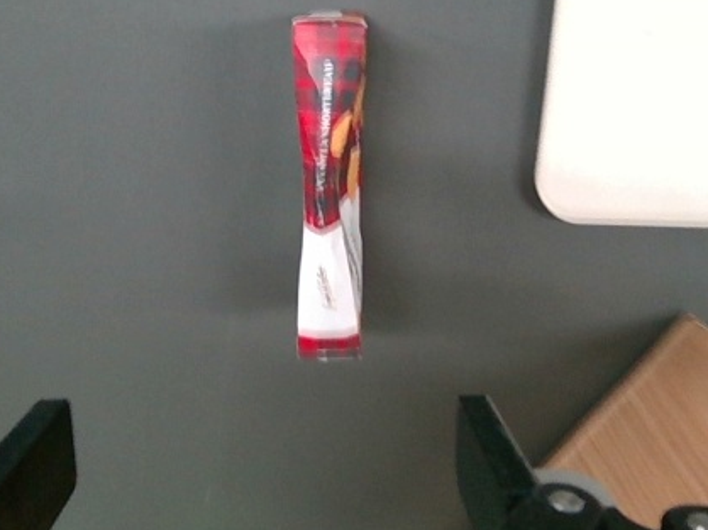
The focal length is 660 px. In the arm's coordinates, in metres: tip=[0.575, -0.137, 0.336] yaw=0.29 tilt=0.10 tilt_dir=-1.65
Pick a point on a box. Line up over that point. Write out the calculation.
Box: at (331, 185)
Going straight down, the gripper lands at: (299, 181)
Gap right in the picture ≈ 0.018 m
Gap up in the picture ≈ -0.001 m
Picture right, in the arm's axes = (cos(yaw), sin(yaw)) = (cos(0.29), sin(0.29)) = (0.958, 0.286)
Picture up, in the arm's axes = (-sin(yaw), cos(yaw)) = (-0.286, 0.958)
Move = gap right · picture right + gap up · picture up = 0.018 · (0.958, 0.286) + (-0.001) · (-0.286, 0.958) = (0.018, 0.004) m
Target = tip + move = (0.575, -0.137) + (0.018, 0.004) = (0.593, -0.133) m
Length of the move = √(0.018² + 0.004²) = 0.018 m
Lined up to begin with (within 0.02 m)? 0.018 < 0.02, so yes
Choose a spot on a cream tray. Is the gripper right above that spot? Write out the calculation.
Cream tray: at (702, 17)
Going straight down, the gripper lands at: (299, 181)
Gap right in the picture ≈ 0.274 m
Gap up in the picture ≈ 0.092 m
Picture right, in the arm's axes = (cos(yaw), sin(yaw)) = (cos(0.29), sin(0.29)) = (0.958, 0.286)
Picture up, in the arm's axes = (-sin(yaw), cos(yaw)) = (-0.286, 0.958)
Move = gap right · picture right + gap up · picture up = 0.274 · (0.958, 0.286) + 0.092 · (-0.286, 0.958) = (0.236, 0.166) m
Target = tip + move = (0.575, -0.137) + (0.236, 0.166) = (0.811, 0.029) m
Length of the move = √(0.236² + 0.166²) = 0.289 m
Lined up (within 0.02 m)? 0.289 ≥ 0.02, so no
